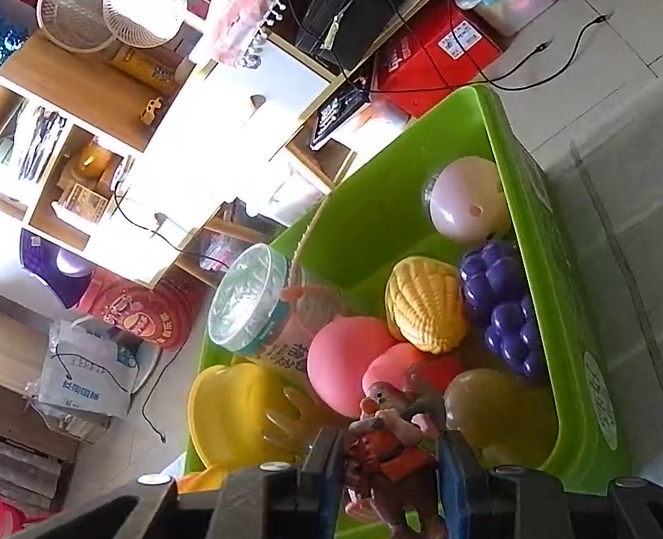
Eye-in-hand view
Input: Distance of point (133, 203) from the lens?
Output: 1.254 m
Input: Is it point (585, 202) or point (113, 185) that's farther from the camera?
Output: point (113, 185)
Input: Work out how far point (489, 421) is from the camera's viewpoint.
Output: 0.185 m
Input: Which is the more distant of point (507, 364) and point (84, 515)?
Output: point (507, 364)
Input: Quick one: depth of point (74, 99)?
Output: 1.098 m
